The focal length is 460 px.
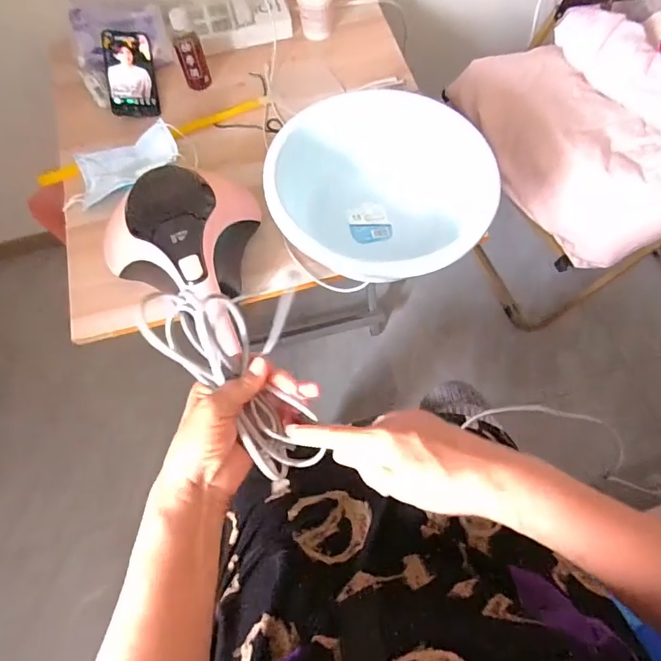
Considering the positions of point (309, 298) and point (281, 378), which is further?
point (309, 298)

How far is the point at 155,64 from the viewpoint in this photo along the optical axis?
0.808 m

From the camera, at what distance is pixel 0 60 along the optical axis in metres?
1.284

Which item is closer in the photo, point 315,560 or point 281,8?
point 315,560

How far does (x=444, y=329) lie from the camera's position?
1.210 metres

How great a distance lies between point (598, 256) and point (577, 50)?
435mm

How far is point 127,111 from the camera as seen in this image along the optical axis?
77.8cm

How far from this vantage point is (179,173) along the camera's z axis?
57.8 cm

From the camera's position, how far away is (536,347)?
1.214 meters

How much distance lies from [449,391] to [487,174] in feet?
0.960

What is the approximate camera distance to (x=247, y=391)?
1.240 feet

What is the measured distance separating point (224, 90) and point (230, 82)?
0.022 metres

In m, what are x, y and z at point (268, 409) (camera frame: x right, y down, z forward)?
(-0.054, 0.069, 0.405)

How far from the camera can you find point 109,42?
795 mm

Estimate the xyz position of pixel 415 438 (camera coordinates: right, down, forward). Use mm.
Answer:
(61, 78, 335)

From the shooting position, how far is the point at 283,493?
57.0cm

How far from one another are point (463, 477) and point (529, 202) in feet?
2.214

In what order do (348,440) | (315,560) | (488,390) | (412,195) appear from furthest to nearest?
(488,390), (412,195), (315,560), (348,440)

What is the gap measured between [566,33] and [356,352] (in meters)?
0.805

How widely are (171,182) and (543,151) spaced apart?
62.4cm

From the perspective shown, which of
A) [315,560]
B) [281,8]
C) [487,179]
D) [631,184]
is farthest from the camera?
[281,8]

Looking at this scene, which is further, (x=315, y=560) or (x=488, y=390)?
(x=488, y=390)

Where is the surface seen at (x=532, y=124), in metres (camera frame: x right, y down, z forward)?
(0.347, -0.354, 0.796)
